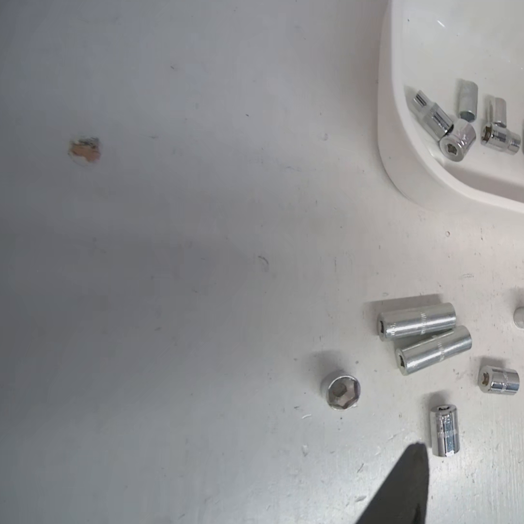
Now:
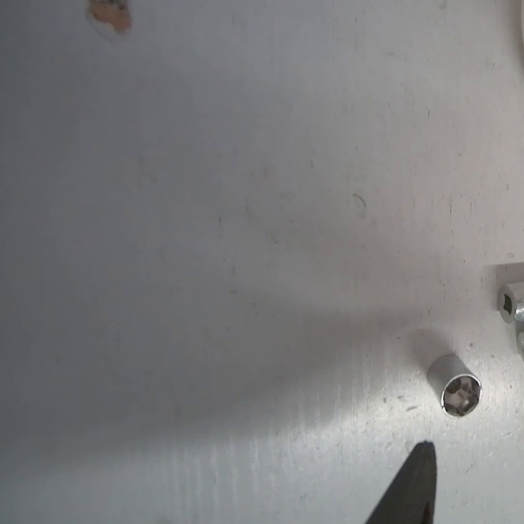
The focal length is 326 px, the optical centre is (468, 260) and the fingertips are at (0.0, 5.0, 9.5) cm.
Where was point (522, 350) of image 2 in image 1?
[399, 364]
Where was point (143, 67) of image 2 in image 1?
[105, 181]
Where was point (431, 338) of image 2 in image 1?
[323, 358]
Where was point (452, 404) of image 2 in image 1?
[339, 404]
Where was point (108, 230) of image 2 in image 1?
[63, 288]
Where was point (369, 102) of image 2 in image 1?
[271, 196]
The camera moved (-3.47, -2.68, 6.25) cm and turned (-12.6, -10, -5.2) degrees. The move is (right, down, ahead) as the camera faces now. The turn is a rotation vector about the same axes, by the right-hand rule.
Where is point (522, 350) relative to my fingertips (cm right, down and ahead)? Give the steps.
Match in image 1: (399, 364)
Lens distortion: small
Corrected for the turn = (399, 364) rotated by (12.6, 10, 5.2) degrees = (453, 284)
Shift in x = 453 - 522 = -69 px
Pixels from centre = 453 - 468 = -15 px
Depth = (focal length * move right - pixels from centre * move ahead) / shift = (326 * (-3.47) - (-15) * 6.25) / (-69) = (-1131.22 - (-93.75)) / (-69) = -1037.47 / (-69) = 15.0 cm
Right of the camera ~ 2.5 cm
Down from the camera ~ 3.9 cm
Offset = (right, down, depth) - fingertips = (2.5, 3.9, 15.0) - (0.0, 5.0, 9.5) = (2.5, -1.1, 5.5) cm
Between the fingers? no
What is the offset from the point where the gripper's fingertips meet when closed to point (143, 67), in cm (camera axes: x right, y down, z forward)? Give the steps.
Match in image 1: (105, 181)
Lens distortion: small
Corrected for the turn = (105, 181) rotated by (12.6, 10, 5.2) degrees = (200, 90)
Shift in x = 200 - 143 = 57 px
Pixels from centre = 200 - 468 = -268 px
Depth = (focal length * move right - pixels from centre * move ahead) / shift = (326 * (-3.47) - (-268) * 6.25) / 57 = (-1131.22 - (-1675)) / 57 = 543.78 / 57 = 9.5 cm
Right of the camera ~ -9.5 cm
Down from the camera ~ -5.3 cm
Offset = (right, down, depth) - fingertips = (-9.5, -5.3, 9.5) - (0.0, 5.0, 9.5) = (-9.5, -10.3, 0.0) cm
Between the fingers? no
